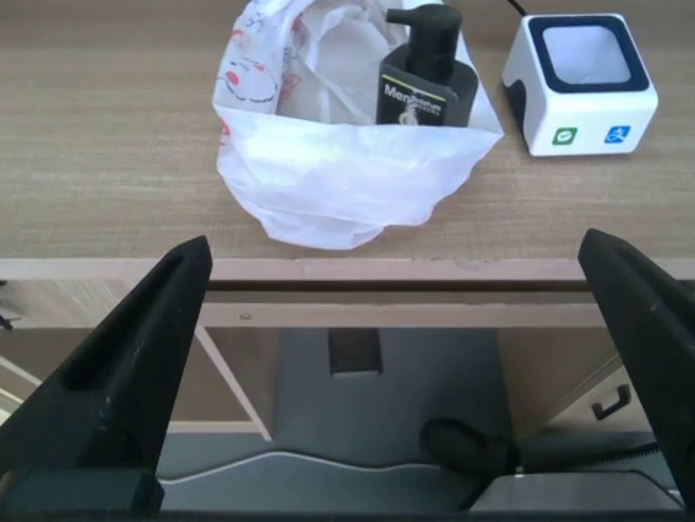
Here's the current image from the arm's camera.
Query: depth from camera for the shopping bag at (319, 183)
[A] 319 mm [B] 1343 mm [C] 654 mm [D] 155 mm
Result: [A] 319 mm
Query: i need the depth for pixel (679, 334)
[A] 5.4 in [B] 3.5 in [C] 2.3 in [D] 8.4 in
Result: [B] 3.5 in
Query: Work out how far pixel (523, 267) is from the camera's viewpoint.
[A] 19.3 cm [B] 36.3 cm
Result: [B] 36.3 cm
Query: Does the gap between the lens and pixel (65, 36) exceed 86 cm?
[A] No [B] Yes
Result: [A] No
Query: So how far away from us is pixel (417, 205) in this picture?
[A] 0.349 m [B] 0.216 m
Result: [A] 0.349 m
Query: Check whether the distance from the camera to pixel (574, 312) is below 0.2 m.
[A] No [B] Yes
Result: [A] No
